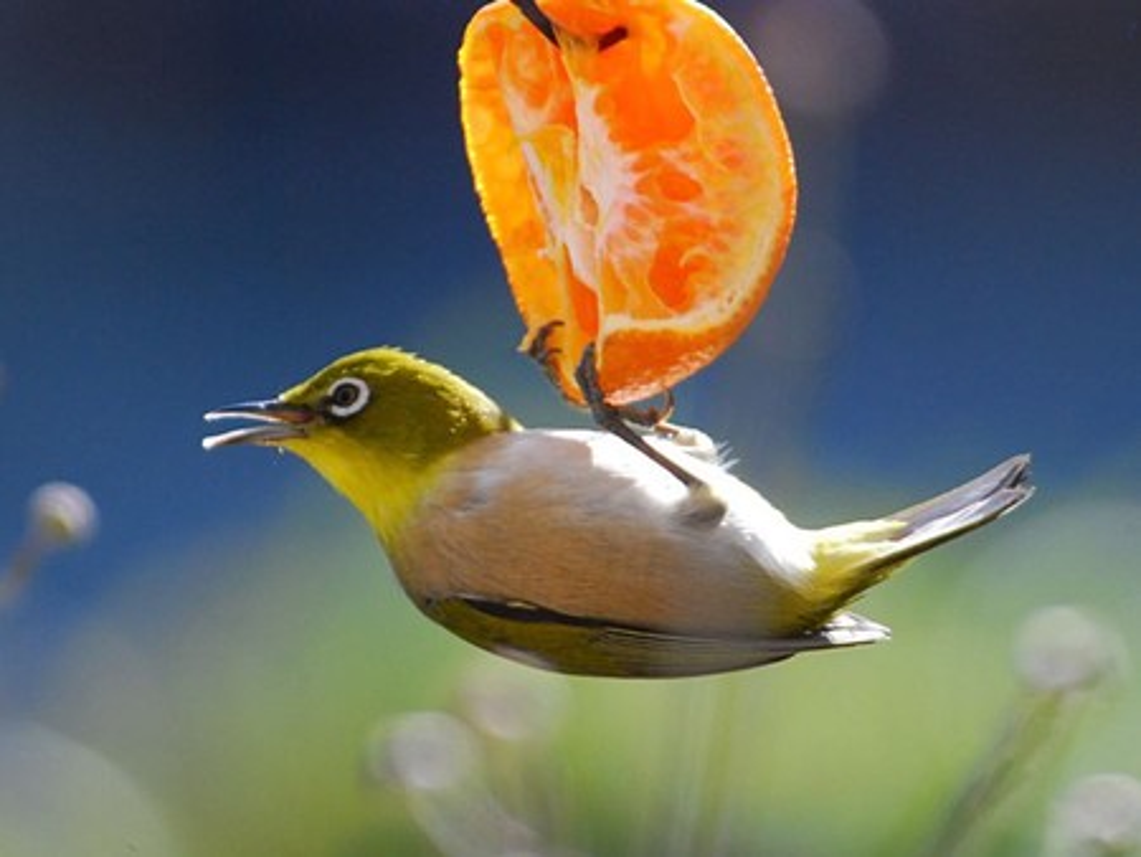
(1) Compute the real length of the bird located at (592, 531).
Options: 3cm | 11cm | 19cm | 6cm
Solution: 11cm
